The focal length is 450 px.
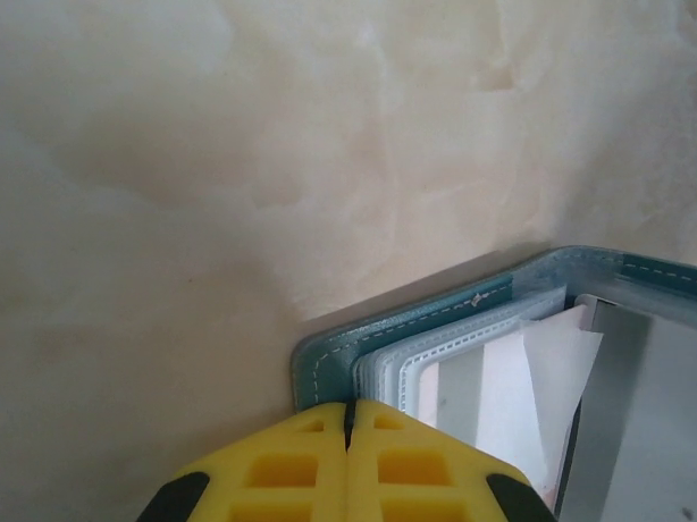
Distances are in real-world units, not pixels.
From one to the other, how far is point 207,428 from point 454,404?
56mm

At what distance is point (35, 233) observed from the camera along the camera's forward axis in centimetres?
5.7

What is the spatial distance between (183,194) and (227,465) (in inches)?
1.60

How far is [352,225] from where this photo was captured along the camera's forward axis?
0.279ft

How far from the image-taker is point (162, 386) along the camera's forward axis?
7.3 centimetres

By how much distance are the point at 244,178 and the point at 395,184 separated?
0.031 m

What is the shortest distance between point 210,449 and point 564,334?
9.0 centimetres

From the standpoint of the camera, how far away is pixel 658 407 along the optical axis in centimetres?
11.2

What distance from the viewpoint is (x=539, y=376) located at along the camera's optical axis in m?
0.118

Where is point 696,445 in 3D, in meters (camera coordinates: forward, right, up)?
(0.108, 0.084, -0.045)

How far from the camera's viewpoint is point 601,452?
0.130 m

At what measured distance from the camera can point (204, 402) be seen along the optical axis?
3.06 inches

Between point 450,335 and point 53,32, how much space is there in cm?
8.4

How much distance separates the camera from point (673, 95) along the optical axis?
141 mm

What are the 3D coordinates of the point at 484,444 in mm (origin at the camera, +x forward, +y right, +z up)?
(114, 35, -47)

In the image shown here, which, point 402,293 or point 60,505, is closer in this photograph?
point 60,505

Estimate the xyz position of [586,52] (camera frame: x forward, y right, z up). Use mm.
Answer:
(110, 59, 52)

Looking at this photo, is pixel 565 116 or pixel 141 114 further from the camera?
pixel 565 116

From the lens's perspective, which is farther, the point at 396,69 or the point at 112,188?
the point at 396,69

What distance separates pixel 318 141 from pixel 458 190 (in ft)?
0.121

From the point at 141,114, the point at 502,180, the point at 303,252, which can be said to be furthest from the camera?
the point at 502,180

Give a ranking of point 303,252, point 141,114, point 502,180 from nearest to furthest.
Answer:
1. point 141,114
2. point 303,252
3. point 502,180

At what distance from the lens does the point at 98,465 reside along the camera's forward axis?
70mm
